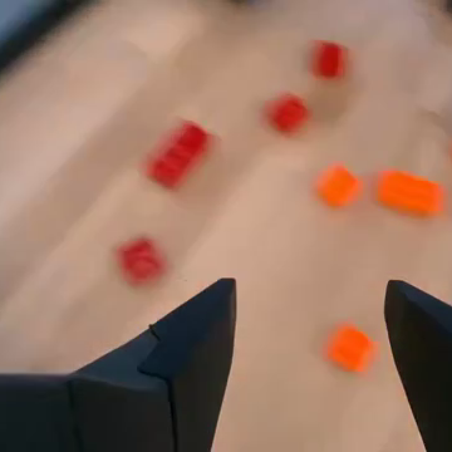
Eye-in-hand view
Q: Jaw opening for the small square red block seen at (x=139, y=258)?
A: 0.031 m
